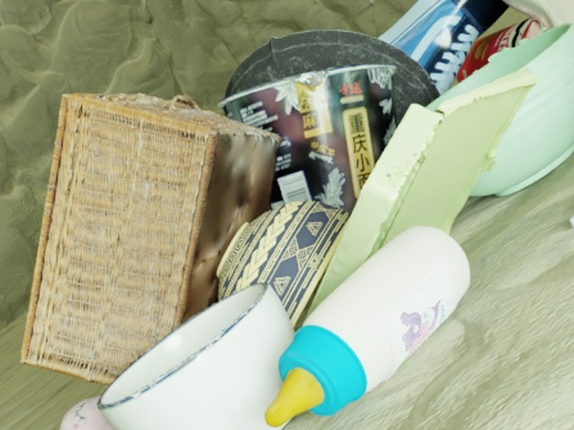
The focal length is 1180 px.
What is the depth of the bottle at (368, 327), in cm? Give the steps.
Edges: (269, 425), (455, 240)
Real span ≈ 13.4 cm
Span in pixels = √((455 − 269)² + (425 − 240)²) = 262 px
Distance = focal length × real span / span in pixels = 1180 × 13.4 / 262 = 60.4 cm
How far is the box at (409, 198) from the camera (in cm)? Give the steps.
Edges: (529, 73), (310, 307)
Real span ≈ 19.0 cm
Span in pixels = √((529 − 310)² + (307 − 73)²) = 320 px
Distance = focal length × real span / span in pixels = 1180 × 19.0 / 320 = 70.1 cm
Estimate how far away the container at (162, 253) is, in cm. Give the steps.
Edges: (149, 95), (103, 384)
Real span ≈ 19.8 cm
Span in pixels = √((149 − 103)² + (384 − 95)²) = 293 px
Distance = focal length × real span / span in pixels = 1180 × 19.8 / 293 = 79.7 cm
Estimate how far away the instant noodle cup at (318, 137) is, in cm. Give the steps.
Edges: (220, 104), (393, 104)
Real span ≈ 12.9 cm
Span in pixels = 393 − 220 = 173 px
Distance = focal length × real span / span in pixels = 1180 × 12.9 / 173 = 88.0 cm
